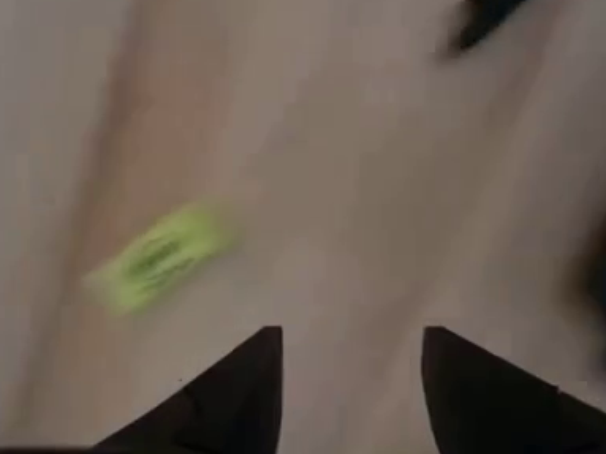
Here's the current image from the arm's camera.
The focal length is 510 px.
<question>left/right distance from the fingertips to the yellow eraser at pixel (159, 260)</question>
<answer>For the yellow eraser at pixel (159, 260): 2.7 in left.</answer>
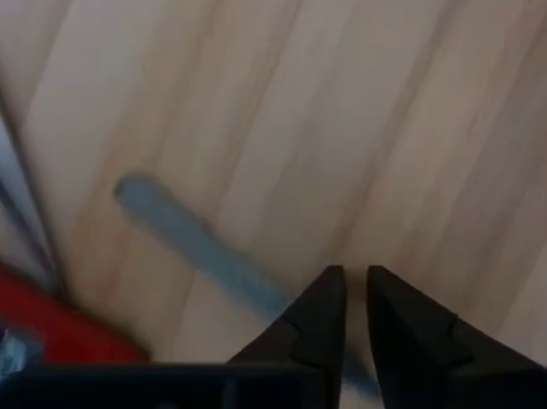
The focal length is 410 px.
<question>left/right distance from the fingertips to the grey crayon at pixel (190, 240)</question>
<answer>For the grey crayon at pixel (190, 240): 1.8 in left.</answer>
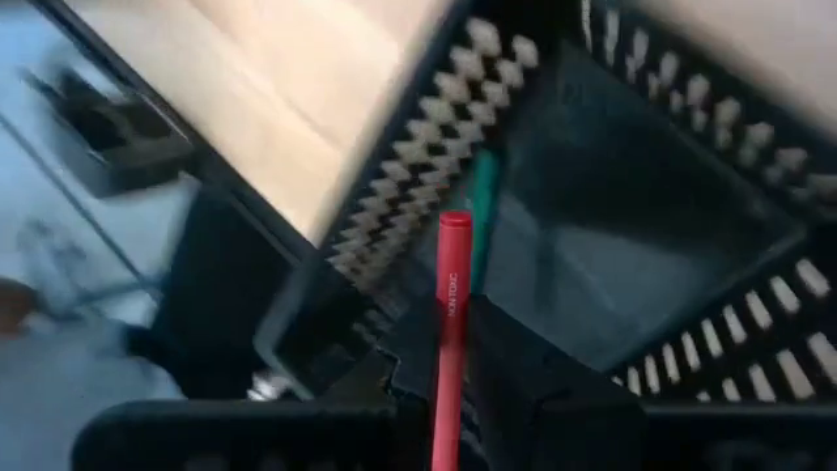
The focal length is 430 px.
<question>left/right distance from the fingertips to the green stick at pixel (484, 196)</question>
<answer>For the green stick at pixel (484, 196): 0.5 in right.</answer>
